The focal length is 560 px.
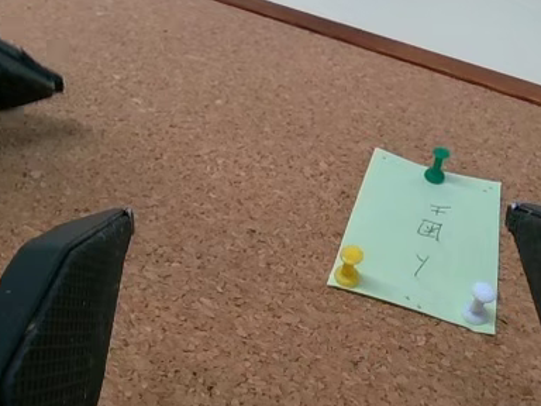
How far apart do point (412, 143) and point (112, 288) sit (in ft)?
0.58

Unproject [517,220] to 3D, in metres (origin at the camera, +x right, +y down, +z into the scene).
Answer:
(0.045, 0.003, 0.101)

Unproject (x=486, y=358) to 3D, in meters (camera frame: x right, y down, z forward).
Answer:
(0.060, 0.043, 0.157)

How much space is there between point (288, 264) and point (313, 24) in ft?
0.63

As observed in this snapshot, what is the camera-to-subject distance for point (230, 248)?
0.600 ft

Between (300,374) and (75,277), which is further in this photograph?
(300,374)

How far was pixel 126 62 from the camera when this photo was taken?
0.28 metres

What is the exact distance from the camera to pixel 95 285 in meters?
0.08

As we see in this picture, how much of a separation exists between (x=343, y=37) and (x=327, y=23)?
0.02m

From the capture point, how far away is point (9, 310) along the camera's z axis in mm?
64

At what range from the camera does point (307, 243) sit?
187 mm

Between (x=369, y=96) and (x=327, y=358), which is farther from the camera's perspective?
(x=369, y=96)

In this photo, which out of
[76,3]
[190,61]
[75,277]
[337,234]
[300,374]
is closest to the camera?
[75,277]

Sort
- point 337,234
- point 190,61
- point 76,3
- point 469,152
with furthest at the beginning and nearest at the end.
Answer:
point 76,3, point 190,61, point 469,152, point 337,234

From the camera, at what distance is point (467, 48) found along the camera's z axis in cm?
33.8

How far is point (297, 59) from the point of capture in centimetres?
29.1

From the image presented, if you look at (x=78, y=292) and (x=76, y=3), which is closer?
(x=78, y=292)

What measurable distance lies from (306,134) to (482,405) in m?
0.13

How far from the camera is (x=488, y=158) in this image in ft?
0.77

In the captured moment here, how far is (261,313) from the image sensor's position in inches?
6.46

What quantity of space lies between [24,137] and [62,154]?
0.071 ft

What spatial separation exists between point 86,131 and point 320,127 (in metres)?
0.10

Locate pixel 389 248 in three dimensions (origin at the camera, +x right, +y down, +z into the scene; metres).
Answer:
(0.040, 0.015, 0.186)
